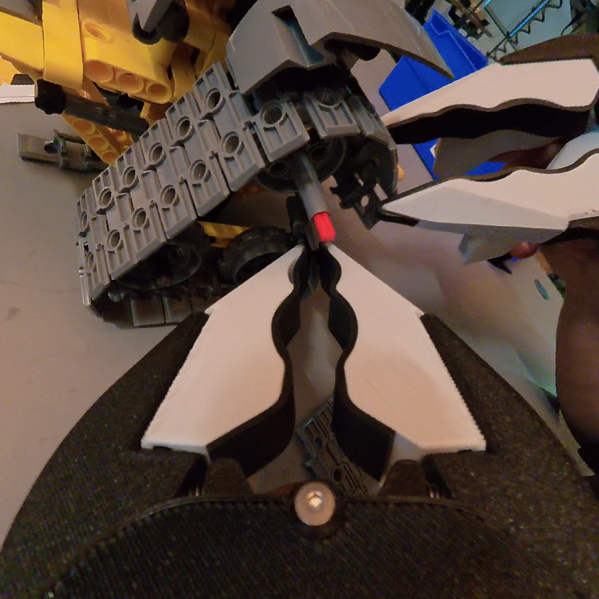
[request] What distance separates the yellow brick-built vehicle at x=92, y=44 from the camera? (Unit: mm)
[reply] The depth is 94mm.
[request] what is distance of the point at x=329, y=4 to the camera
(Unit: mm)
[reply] About 76mm.
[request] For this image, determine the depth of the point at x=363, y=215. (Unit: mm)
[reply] The depth is 138mm.
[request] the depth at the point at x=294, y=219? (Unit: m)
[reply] Depth: 0.127m.
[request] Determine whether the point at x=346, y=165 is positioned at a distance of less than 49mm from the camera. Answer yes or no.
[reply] no
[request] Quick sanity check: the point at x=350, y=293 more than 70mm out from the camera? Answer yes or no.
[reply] yes
